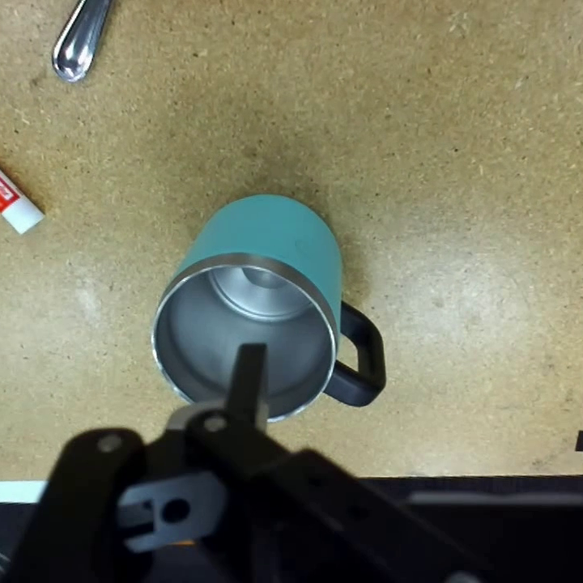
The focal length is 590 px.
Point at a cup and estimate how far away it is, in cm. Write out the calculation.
Location: (254, 288)
Opposite edges: (242, 199), (279, 419)
Apparent size = sqrt((279 - 242)^2 + (419 - 199)^2) = 223 px
Real size: about 12.9 cm
Distance = focal length * real size / apparent size = 590 * 12.9 / 223 = 34.1 cm
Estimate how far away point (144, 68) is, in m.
0.348
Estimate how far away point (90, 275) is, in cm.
41.3
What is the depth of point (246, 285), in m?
0.378
